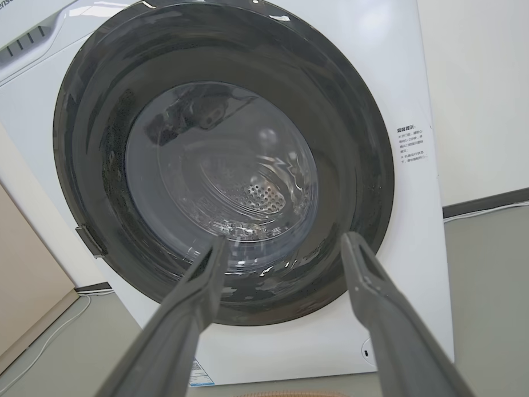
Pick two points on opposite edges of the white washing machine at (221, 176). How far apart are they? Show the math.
Physical size ≈ 61.8 cm
Endpoints: (46, 191), (434, 158)
Apparent size = √((434 − 46)² + (191 − 158)²) = 389 px
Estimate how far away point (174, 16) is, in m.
0.321
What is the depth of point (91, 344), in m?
1.060
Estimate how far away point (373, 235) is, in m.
0.403
